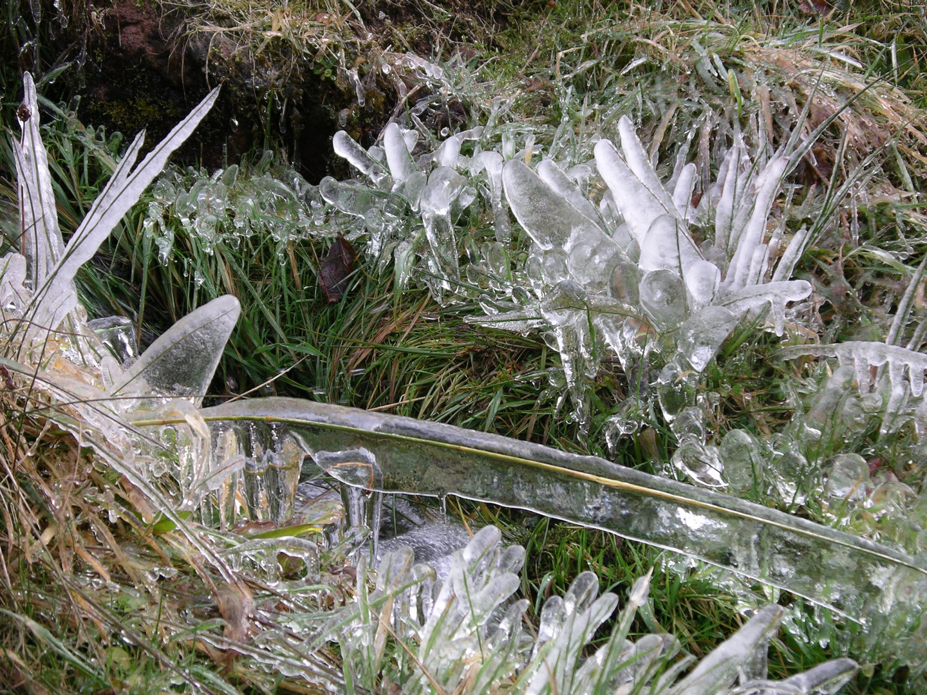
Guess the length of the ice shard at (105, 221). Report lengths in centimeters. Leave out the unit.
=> 19.3
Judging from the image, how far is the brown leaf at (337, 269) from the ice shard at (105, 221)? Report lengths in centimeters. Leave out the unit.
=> 28.3
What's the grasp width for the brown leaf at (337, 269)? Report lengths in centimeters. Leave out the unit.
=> 2.9
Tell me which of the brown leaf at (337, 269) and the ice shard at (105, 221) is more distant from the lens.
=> brown leaf
